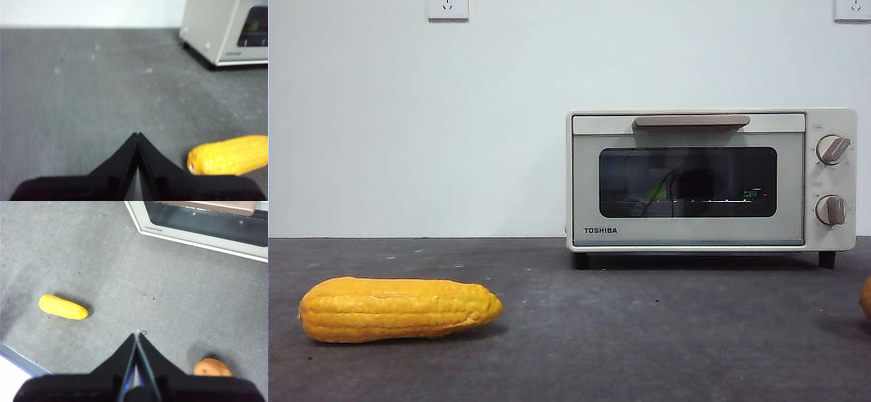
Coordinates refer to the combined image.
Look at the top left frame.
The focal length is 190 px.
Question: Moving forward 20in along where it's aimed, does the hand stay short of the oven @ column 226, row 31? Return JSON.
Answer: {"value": false}

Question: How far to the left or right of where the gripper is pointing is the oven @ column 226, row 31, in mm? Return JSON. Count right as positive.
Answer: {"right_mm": 186}

